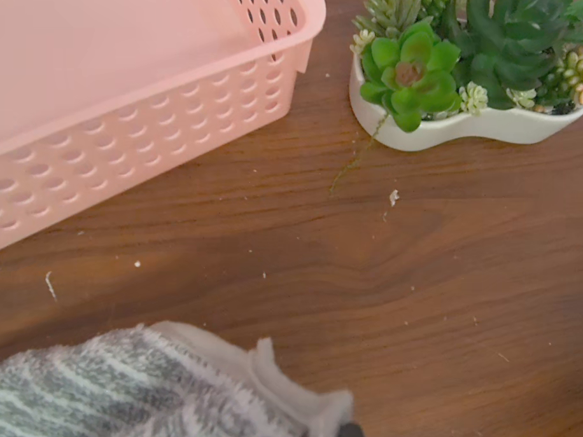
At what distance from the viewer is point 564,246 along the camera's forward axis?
27.9cm

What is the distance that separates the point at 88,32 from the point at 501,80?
0.847 feet

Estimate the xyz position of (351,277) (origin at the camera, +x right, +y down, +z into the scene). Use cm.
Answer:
(3.7, 3.3, 26.0)

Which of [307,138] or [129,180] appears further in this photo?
[307,138]

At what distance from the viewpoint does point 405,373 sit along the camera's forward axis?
0.248 m

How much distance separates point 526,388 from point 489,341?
0.032m

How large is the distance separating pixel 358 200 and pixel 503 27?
0.123 meters

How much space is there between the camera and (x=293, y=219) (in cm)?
26.7

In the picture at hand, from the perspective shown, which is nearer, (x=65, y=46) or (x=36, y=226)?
(x=36, y=226)

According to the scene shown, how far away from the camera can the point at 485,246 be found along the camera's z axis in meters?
0.273

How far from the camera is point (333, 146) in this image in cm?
28.3

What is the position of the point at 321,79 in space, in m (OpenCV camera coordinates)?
(0.022, -0.091, 0.295)

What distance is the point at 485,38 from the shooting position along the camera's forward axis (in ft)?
0.763

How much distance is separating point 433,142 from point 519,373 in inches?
5.57

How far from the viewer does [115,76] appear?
27.4cm

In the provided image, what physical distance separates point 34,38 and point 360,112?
211 millimetres

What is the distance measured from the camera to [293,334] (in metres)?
0.248

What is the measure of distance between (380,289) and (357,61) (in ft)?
0.426

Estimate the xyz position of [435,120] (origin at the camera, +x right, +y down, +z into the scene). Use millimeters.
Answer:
(87, -55, 252)

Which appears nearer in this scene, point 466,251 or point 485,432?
point 485,432

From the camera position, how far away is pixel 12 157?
18.0 cm
